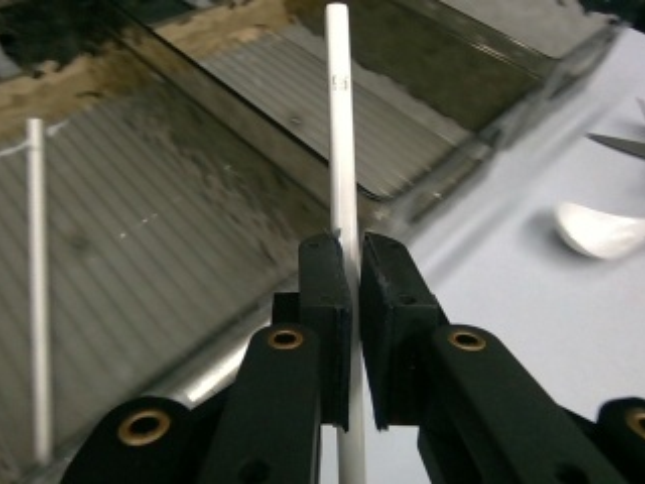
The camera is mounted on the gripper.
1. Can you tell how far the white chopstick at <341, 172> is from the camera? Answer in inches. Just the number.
4.6
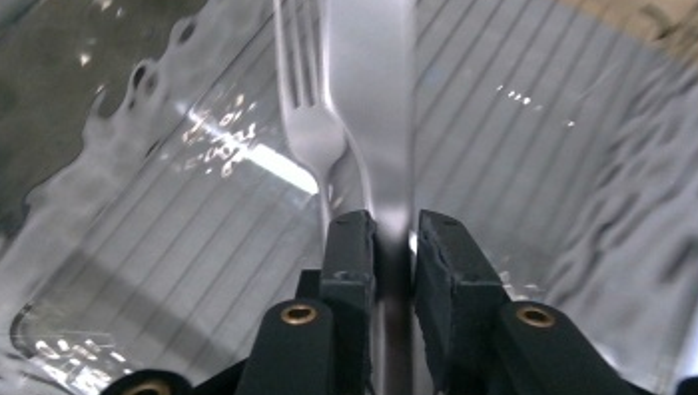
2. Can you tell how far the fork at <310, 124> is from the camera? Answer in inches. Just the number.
6.5
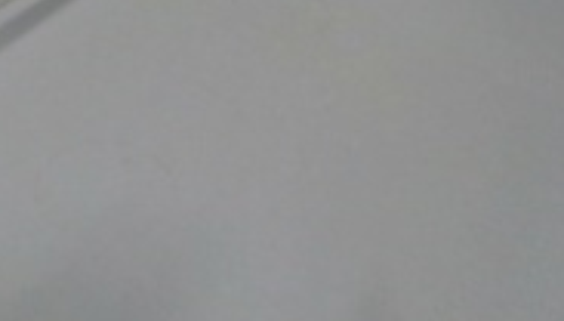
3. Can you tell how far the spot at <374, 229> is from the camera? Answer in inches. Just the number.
7.7
